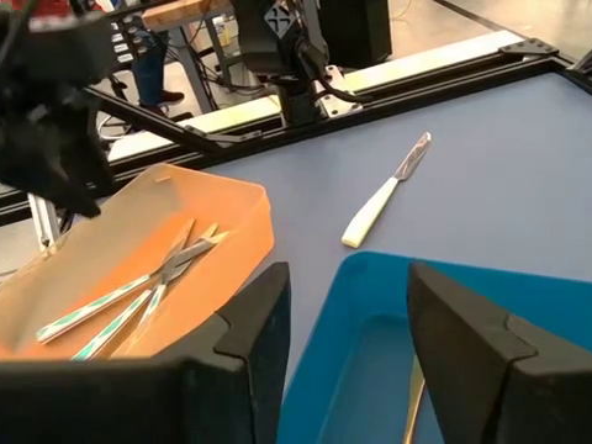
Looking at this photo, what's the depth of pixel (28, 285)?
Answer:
Approx. 41.2 centimeters
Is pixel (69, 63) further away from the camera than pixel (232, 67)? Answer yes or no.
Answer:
No
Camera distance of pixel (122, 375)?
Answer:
Approx. 3.5 centimeters
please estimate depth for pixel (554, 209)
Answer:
Approx. 38.5 centimeters
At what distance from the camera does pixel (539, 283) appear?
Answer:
Approx. 26.0 centimeters
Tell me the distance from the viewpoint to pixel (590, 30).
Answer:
Approx. 252.0 centimeters
